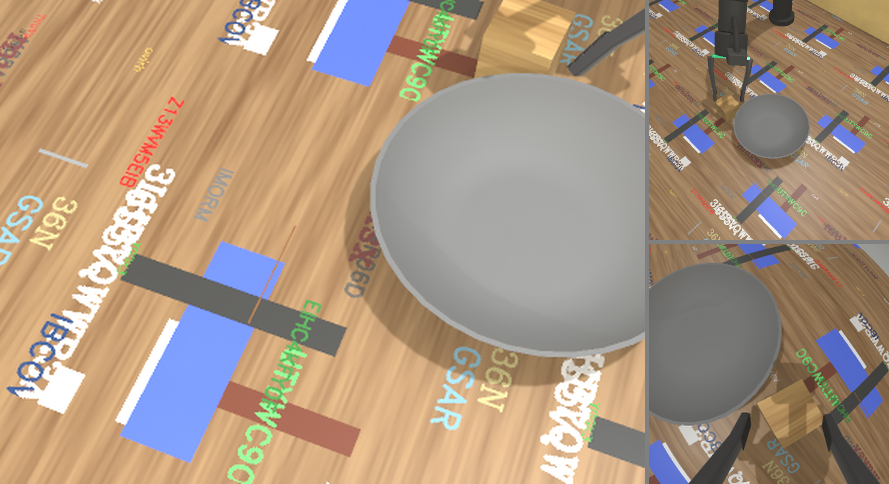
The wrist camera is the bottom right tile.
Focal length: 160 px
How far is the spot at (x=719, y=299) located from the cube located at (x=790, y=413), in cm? ~15.9 cm
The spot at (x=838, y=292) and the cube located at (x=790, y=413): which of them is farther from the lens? The spot at (x=838, y=292)
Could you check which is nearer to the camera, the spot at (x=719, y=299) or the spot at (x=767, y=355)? The spot at (x=767, y=355)
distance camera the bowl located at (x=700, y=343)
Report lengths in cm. ~17.6 cm
